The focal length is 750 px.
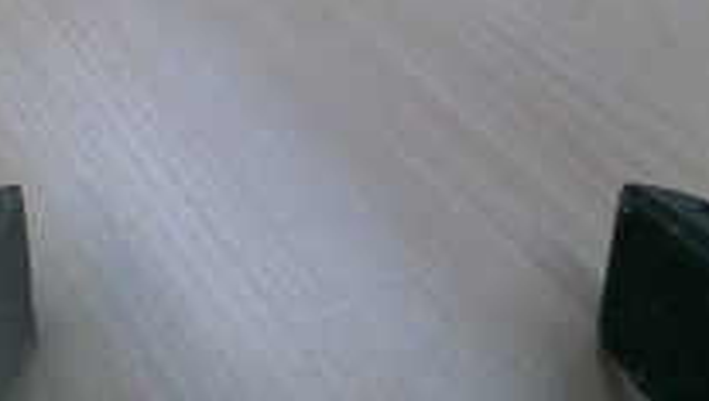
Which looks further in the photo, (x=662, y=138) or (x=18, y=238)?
(x=662, y=138)

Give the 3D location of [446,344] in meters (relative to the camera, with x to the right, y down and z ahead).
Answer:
(0.012, 0.020, 0.106)

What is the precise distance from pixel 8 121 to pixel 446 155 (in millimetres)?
71

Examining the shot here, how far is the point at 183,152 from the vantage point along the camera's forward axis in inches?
4.55

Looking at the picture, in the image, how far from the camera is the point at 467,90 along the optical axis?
5.00 inches

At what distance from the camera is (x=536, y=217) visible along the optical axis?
11.7 cm

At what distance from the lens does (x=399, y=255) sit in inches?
4.39

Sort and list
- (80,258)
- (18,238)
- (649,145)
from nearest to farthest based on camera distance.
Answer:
(18,238) < (80,258) < (649,145)

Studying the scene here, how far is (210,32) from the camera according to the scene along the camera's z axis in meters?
0.13

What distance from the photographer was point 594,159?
0.405 ft

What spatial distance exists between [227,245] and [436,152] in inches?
1.44

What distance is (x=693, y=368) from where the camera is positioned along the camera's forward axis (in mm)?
82

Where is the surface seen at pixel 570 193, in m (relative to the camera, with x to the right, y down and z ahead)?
(0.033, -0.001, 0.120)

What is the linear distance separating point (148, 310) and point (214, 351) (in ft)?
0.04

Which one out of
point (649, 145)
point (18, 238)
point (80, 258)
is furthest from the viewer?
point (649, 145)

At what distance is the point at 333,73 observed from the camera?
126mm

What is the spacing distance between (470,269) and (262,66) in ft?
0.16

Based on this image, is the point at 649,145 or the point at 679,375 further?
the point at 649,145

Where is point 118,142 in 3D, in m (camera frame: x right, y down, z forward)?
(-0.038, -0.009, 0.115)

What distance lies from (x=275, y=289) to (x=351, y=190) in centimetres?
2.0

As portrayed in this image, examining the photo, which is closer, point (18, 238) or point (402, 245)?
point (18, 238)

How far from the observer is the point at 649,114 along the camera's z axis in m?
0.13

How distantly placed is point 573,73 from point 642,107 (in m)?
0.01
